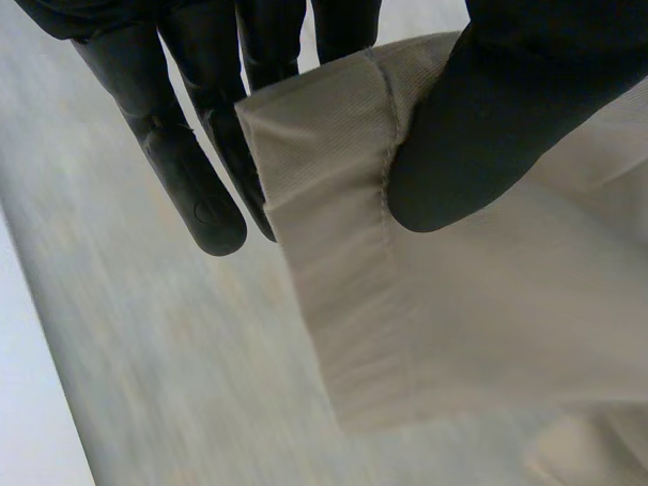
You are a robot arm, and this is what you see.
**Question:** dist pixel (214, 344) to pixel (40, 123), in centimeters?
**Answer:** 46.1

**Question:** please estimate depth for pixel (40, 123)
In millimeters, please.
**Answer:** 680

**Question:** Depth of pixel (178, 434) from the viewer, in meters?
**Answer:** 0.565

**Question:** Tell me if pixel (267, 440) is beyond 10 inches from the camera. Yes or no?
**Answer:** Yes

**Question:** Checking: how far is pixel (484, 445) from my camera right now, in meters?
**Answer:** 0.550

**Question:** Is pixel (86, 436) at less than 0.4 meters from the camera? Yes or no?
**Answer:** No

